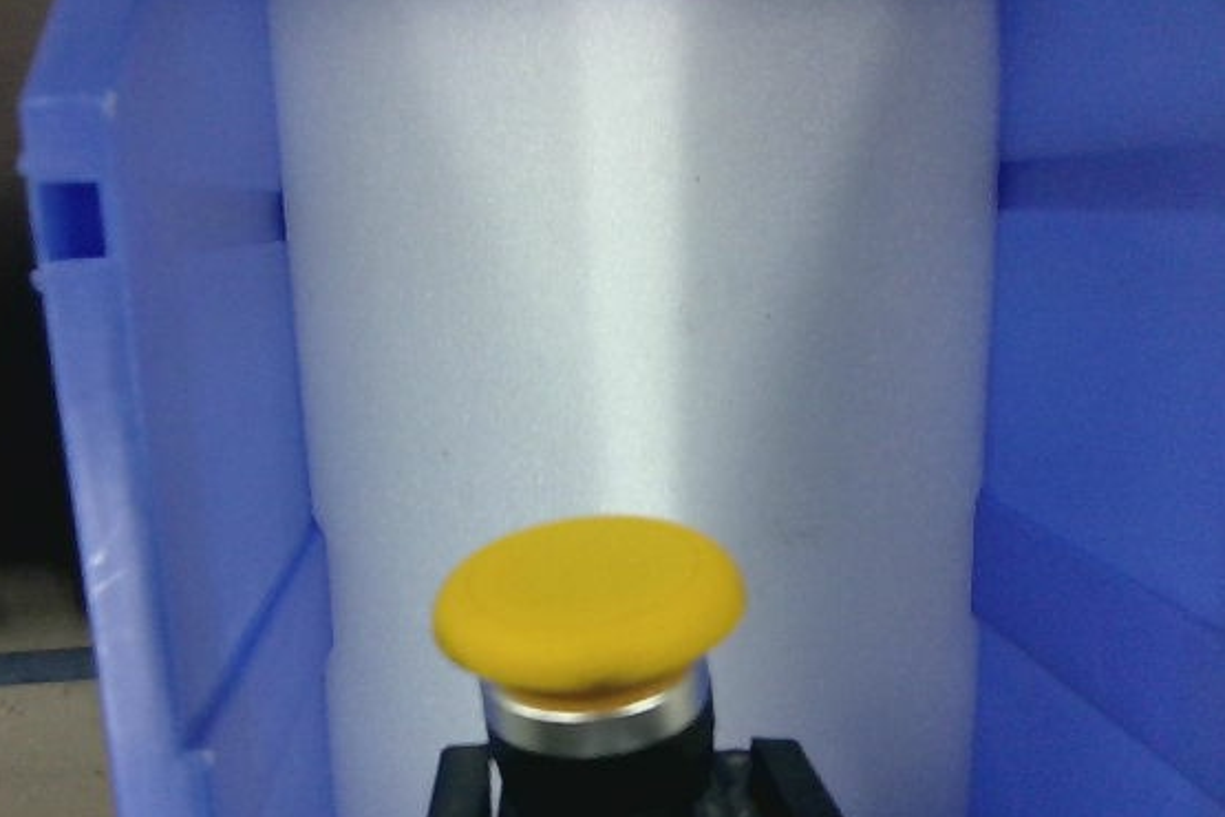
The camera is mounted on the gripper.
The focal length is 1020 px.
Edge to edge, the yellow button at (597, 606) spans 4.1 centimetres.
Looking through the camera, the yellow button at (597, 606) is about 13.0 centimetres away.
